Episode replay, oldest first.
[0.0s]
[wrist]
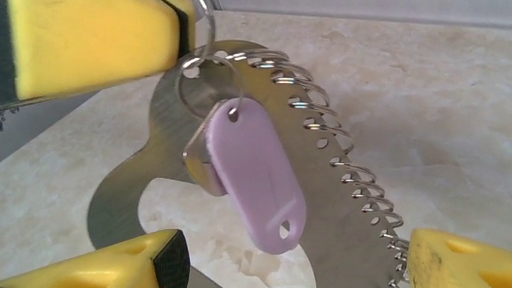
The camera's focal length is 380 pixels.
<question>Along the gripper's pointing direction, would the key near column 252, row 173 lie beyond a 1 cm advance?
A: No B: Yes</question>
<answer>B</answer>
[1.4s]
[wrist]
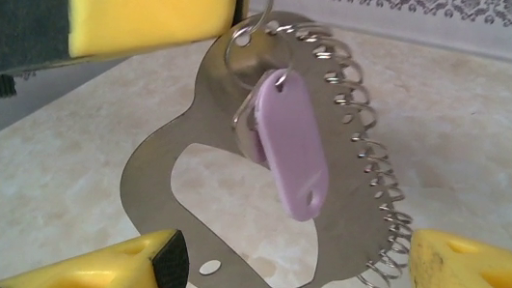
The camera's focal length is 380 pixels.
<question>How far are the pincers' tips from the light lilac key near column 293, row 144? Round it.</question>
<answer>3 cm</answer>
